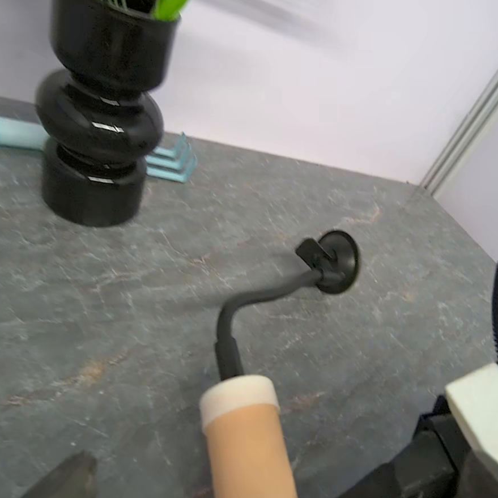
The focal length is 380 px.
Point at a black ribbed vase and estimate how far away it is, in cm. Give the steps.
Pixel: (100, 117)
Edges: (84, 224), (114, 6)
Size in the image = sqrt((114 - 84)**2 + (224 - 6)**2) = 220 px
Real size ~ 17.5 cm
Depth = focal length * real size / size in the image = 380 * 17.5 / 220 = 30.2 cm
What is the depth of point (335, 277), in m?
0.424
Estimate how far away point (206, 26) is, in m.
0.517
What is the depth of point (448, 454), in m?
0.178
